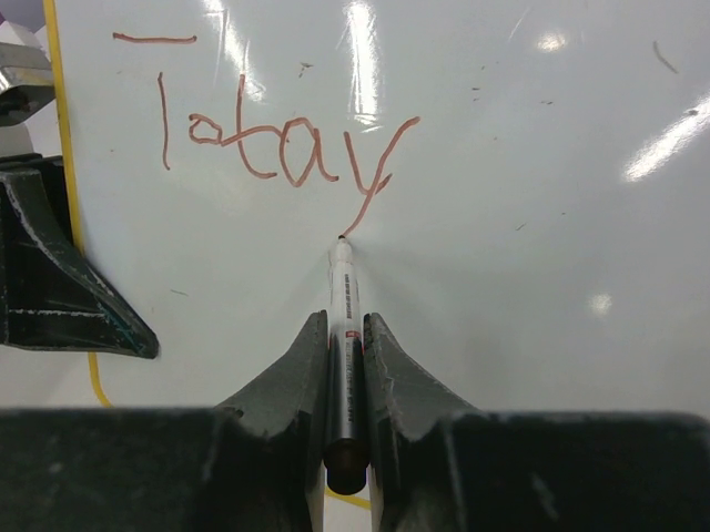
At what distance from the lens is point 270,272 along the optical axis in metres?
0.245

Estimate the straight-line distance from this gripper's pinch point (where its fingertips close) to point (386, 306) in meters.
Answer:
0.081

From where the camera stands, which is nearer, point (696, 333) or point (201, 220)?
point (696, 333)

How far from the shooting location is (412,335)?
0.229 meters

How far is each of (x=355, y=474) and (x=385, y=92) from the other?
15.3 cm

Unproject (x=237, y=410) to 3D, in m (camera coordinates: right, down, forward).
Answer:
(-0.018, 0.023, 0.075)

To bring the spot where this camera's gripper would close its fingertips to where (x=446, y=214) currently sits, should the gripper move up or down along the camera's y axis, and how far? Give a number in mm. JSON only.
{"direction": "up", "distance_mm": 39}

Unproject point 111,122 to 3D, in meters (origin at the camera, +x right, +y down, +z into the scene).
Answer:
(-0.124, -0.073, 0.242)

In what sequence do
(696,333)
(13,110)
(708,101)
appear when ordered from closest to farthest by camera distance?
(708,101) < (696,333) < (13,110)

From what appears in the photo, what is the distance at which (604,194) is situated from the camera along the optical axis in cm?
18.2

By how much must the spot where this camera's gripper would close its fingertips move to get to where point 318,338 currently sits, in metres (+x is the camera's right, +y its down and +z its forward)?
(-0.006, 0.000, -0.032)

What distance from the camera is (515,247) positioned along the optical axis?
0.200 m

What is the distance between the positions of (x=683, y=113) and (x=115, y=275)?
0.284 metres

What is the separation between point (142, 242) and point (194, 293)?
1.59 inches

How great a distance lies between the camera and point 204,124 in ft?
0.747

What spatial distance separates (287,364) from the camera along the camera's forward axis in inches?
3.96

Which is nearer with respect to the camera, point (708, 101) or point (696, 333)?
point (708, 101)

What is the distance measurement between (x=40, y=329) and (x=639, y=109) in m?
0.312

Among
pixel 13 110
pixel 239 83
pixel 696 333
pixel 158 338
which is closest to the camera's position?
pixel 696 333

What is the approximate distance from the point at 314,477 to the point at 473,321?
0.478ft

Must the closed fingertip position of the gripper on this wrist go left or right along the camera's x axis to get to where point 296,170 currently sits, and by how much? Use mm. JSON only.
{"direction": "left", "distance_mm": 24}

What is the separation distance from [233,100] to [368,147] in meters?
0.067

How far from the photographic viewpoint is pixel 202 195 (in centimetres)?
24.2

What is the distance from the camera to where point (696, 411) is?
197 mm

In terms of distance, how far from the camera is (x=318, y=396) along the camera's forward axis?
3.60 inches

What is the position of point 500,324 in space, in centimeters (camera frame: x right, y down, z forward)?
(6.5, 2.6, 21.2)

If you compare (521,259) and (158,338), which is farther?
(158,338)
